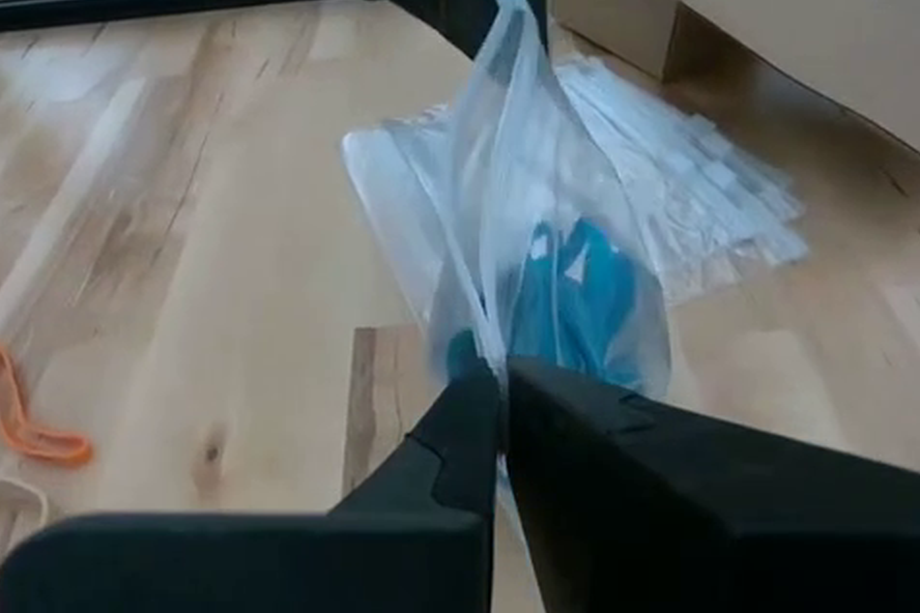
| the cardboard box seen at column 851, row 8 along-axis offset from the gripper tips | 10.0 in |
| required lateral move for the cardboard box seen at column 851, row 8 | right |
